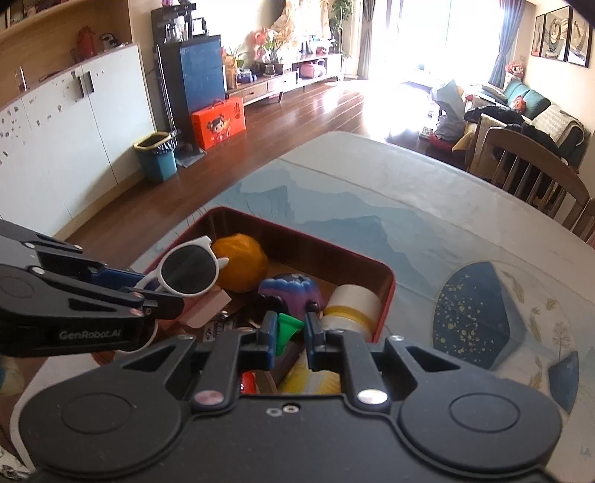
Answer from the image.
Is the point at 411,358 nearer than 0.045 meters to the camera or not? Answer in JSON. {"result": false}
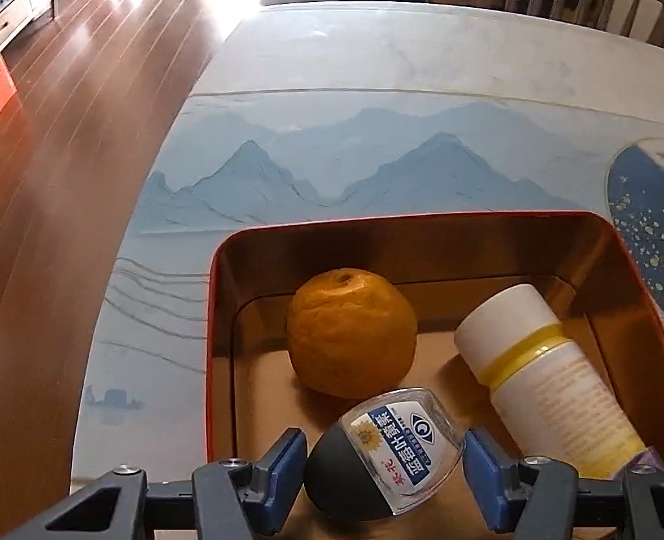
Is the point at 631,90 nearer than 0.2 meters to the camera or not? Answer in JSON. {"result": false}
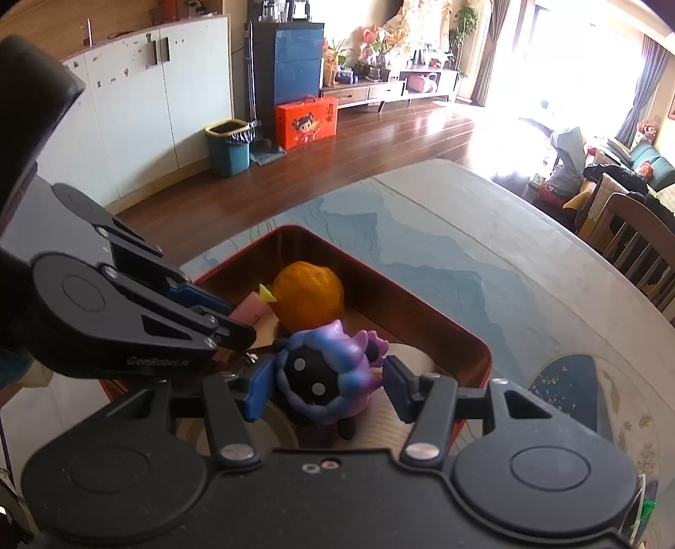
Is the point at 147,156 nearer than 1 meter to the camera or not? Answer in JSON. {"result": false}
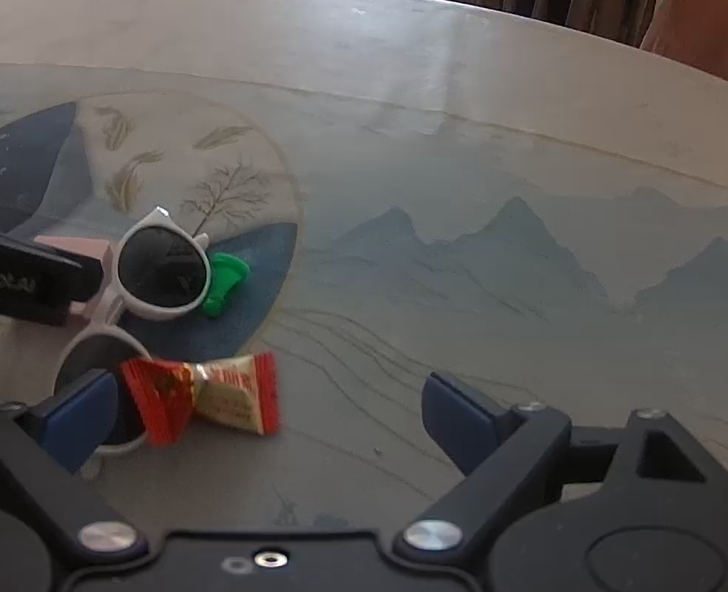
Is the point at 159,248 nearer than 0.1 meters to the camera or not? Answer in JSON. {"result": false}
